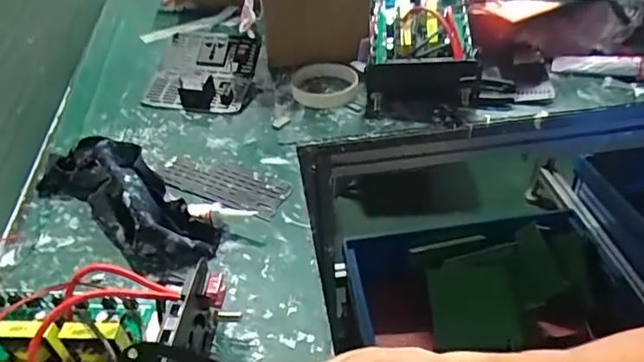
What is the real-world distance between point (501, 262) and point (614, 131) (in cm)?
47.5

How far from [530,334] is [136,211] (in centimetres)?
89.4

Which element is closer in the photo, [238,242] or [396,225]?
[238,242]

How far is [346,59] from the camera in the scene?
2.371ft

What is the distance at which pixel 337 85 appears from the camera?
0.680 metres

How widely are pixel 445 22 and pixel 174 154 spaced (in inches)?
14.03

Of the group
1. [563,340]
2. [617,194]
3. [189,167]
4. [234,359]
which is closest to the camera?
[234,359]

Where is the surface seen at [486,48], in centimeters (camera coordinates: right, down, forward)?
(23.0, -18.7, 73.1)

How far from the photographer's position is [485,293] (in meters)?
1.070

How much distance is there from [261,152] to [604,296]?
0.841m

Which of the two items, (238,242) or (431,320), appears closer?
(238,242)

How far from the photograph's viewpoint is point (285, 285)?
17.36 inches

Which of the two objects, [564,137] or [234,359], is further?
[564,137]

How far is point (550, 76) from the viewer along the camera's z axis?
67.7cm

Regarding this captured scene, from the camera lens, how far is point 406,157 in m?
0.633

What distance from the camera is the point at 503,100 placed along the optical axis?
63.5cm

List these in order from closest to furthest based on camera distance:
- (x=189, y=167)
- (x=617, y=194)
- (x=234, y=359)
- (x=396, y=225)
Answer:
(x=234, y=359), (x=189, y=167), (x=617, y=194), (x=396, y=225)

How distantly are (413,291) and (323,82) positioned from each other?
1.834 feet

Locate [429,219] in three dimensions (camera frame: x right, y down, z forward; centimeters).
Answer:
(33.1, 11.8, 159.6)

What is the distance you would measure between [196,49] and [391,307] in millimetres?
644

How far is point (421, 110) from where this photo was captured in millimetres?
639

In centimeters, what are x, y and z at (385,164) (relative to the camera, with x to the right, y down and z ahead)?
(7.8, -2.0, 63.9)

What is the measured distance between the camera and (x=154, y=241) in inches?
17.42
